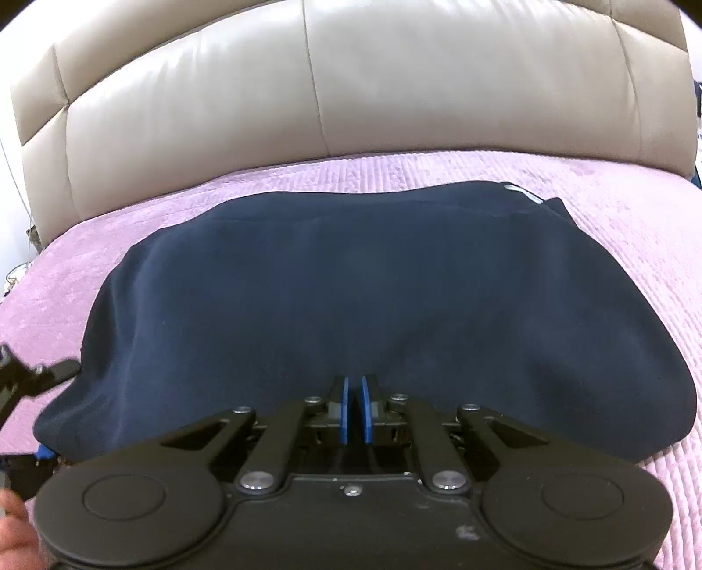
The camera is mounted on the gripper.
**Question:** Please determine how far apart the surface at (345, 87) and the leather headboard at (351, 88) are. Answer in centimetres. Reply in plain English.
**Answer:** 1.0cm or so.

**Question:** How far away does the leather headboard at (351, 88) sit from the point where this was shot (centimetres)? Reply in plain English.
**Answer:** About 45.1cm from the camera.

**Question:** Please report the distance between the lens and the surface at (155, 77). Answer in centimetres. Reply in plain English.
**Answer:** 42.8cm, roughly.

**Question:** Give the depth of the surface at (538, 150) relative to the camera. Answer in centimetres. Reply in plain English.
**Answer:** About 48.6cm from the camera.

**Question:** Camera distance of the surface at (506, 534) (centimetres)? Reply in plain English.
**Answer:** 4.0cm, roughly.

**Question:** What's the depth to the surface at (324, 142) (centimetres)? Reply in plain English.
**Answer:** 51.5cm from the camera.

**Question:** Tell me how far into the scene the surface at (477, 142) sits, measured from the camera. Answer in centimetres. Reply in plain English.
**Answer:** Close to 49.3cm.

